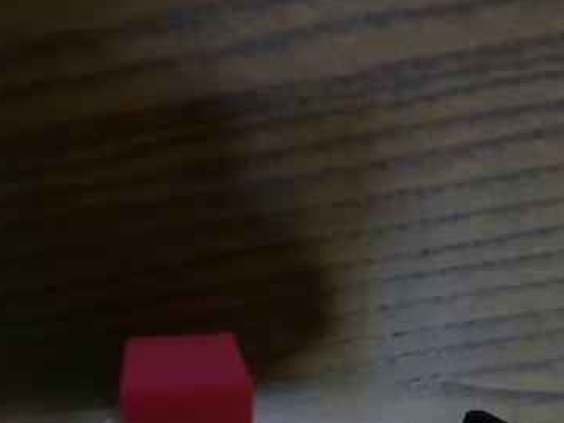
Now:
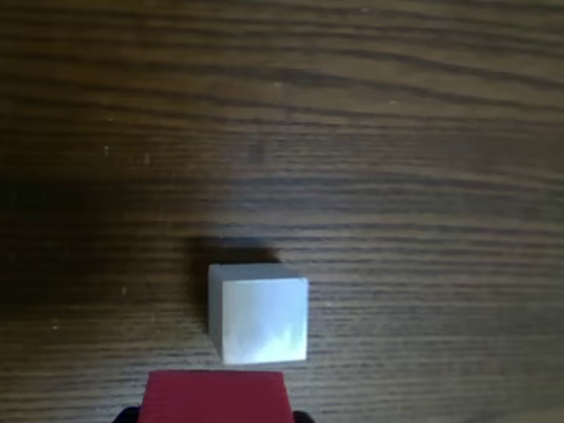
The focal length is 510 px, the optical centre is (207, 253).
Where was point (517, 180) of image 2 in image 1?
out of view
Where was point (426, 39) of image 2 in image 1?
out of view
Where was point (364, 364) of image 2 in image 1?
out of view
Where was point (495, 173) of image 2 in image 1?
out of view
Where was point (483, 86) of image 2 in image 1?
out of view
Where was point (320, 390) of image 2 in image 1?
out of view
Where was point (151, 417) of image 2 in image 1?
on the gripper
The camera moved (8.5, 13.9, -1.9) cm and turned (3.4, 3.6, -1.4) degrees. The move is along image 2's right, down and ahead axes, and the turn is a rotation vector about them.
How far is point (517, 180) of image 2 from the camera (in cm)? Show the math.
In image 1: out of view, so can't triangulate
Estimated depth ≈ 18.7 cm
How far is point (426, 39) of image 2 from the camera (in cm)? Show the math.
In image 1: out of view, so can't triangulate
Estimated depth ≈ 17.5 cm
